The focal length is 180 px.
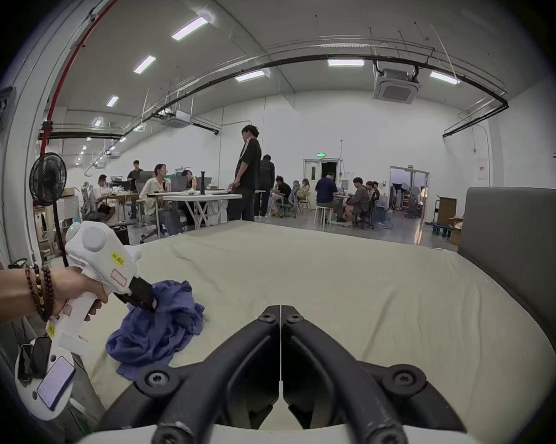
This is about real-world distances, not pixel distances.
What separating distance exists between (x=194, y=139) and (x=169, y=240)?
407.21 inches

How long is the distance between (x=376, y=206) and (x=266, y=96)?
270.53 inches

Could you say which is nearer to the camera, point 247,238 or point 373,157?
point 247,238

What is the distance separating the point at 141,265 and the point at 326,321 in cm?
73.7

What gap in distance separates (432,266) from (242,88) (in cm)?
860.0

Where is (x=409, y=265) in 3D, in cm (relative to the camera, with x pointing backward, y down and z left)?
(-72.2, 21.4, -67.0)

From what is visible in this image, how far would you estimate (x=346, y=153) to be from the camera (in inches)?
248.30

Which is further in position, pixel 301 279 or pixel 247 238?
pixel 247 238

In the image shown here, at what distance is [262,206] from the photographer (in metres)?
4.440

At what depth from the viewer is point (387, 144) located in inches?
220.89

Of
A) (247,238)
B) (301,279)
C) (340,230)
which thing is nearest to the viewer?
(301,279)

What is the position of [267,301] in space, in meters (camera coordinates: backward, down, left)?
(-0.470, 0.225, 0.029)

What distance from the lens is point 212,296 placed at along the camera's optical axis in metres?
0.468

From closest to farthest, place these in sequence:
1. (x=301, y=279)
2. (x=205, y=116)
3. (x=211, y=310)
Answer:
(x=211, y=310) < (x=301, y=279) < (x=205, y=116)

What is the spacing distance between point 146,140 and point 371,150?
41.784 feet

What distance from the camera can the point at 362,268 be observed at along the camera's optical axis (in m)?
0.707

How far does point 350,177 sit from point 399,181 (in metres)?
1.990

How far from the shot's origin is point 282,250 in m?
0.921

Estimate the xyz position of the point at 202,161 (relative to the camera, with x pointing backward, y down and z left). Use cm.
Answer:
(-898.5, -339.3, 415.9)

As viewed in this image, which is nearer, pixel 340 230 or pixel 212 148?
pixel 340 230

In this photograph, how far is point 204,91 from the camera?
621.7 cm

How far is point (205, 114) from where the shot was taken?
854.3 centimetres

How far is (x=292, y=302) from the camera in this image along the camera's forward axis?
18.56 inches
